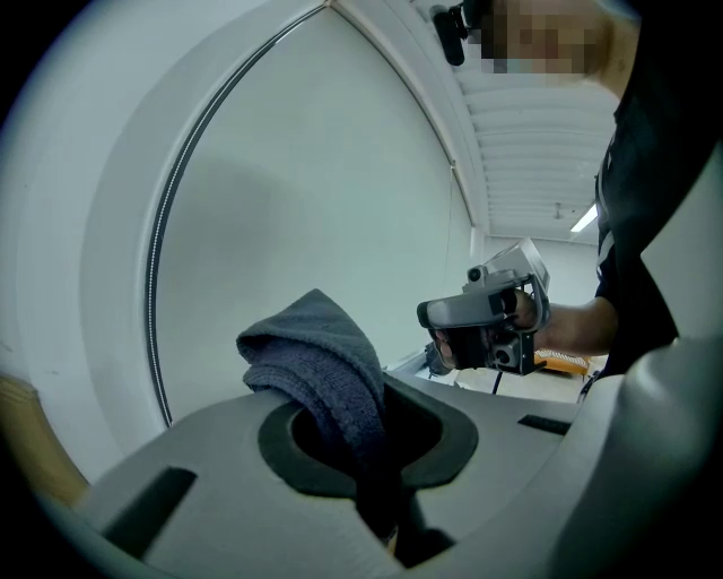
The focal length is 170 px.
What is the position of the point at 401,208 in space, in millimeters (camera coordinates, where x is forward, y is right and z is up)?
(810, 206, 388)

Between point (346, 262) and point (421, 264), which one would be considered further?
point (421, 264)

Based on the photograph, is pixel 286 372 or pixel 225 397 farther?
pixel 225 397

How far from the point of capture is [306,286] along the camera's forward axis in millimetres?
459

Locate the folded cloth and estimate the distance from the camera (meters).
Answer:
[321, 368], 0.073 meters

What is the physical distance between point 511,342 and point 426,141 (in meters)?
1.532

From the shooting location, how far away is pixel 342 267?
1.815ft

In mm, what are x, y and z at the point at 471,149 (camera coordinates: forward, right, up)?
(1394, 1225, 1500)

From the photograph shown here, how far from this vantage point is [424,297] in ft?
3.713

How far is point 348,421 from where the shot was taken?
6.5 centimetres

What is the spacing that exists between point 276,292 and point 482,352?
16.55 inches

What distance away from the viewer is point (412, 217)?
91.6 cm

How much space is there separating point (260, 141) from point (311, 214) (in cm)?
23.3

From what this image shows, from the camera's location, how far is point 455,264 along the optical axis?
72.83 inches

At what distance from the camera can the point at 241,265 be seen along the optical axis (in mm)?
328

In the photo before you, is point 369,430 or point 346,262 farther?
point 346,262

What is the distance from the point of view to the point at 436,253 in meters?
1.270

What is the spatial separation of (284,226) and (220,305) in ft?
0.774
